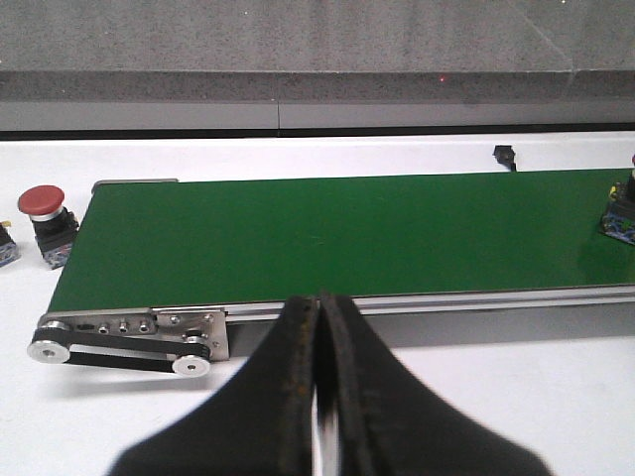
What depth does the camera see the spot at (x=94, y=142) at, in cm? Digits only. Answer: 63.5
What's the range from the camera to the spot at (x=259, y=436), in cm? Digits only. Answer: 6.2
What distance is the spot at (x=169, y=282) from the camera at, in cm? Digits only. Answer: 37.8
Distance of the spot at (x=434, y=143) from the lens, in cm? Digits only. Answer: 65.9
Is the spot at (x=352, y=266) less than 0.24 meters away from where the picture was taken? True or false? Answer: false
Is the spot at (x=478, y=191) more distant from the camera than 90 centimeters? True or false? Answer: false
